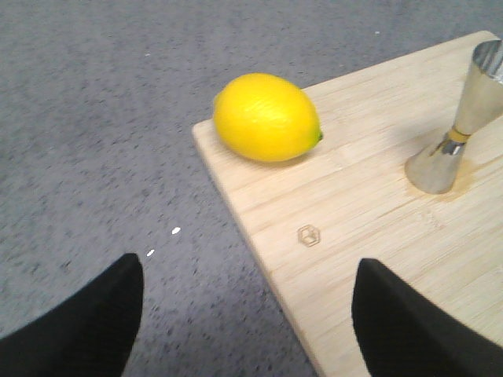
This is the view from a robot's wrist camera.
If someone who confuses left with right were asked to point at the object on the right here, which would they point at, the jigger or the lemon? Answer in JSON.
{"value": "the lemon"}

Suppose the jigger stays put and the lemon is blown away from it. Would the lemon drift to the right in the photo? Answer in JSON.
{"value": "no"}

